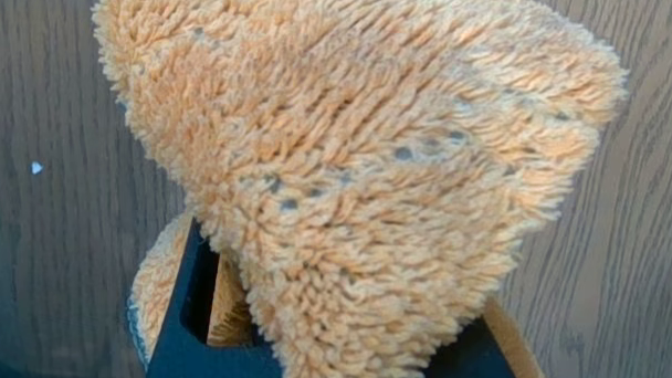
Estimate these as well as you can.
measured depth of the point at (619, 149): 18 in
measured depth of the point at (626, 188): 19 in
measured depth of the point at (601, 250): 20 in
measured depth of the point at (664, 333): 21 in
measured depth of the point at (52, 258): 18 in
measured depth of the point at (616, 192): 19 in
